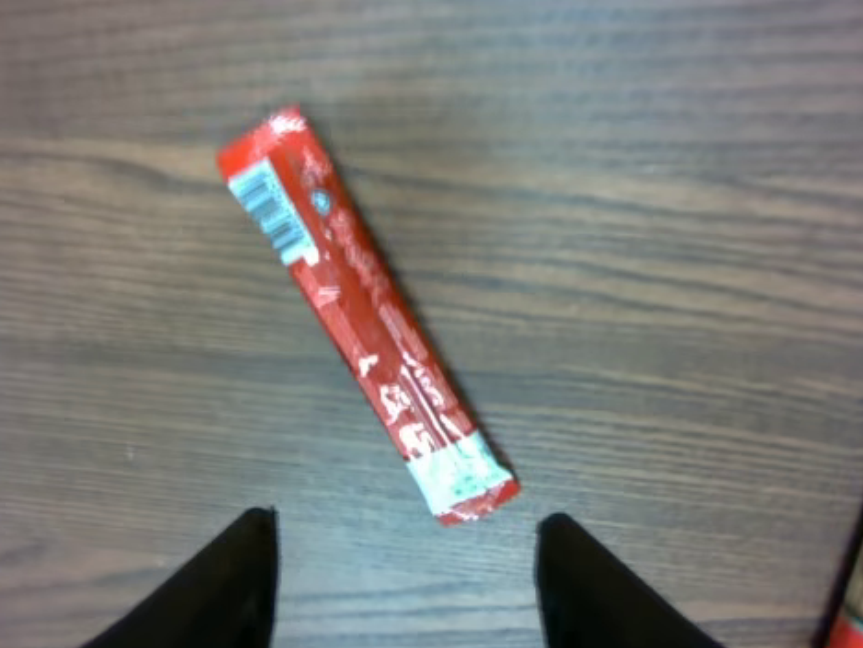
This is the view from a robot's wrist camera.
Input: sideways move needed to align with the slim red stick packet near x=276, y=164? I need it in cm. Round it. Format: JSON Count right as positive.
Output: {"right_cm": -4}
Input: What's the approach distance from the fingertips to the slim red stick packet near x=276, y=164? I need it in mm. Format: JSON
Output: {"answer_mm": 120}
